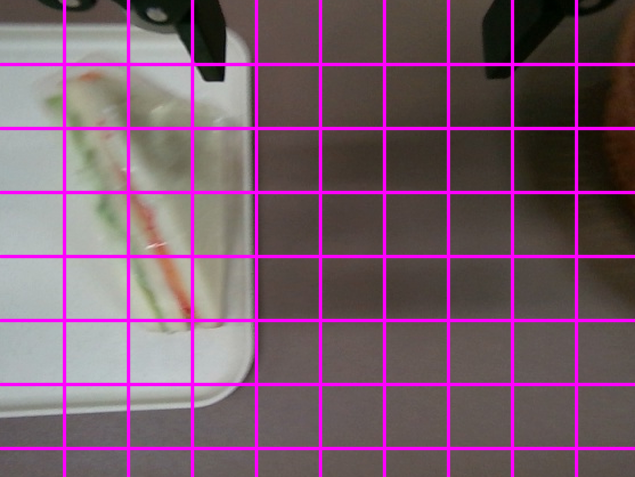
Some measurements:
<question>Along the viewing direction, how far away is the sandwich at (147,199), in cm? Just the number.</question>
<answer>27.0</answer>
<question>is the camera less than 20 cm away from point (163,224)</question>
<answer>Nope</answer>
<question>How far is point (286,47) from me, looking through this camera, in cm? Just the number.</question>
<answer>33.8</answer>
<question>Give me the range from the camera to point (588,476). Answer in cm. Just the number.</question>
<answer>27.6</answer>
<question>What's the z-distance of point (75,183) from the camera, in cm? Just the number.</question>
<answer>28.9</answer>
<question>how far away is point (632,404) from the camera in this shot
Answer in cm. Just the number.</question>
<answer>29.1</answer>
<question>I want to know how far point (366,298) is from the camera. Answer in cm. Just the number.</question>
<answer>29.1</answer>
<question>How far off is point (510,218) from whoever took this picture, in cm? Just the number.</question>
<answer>31.7</answer>
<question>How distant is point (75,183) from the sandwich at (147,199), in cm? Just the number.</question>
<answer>6.1</answer>
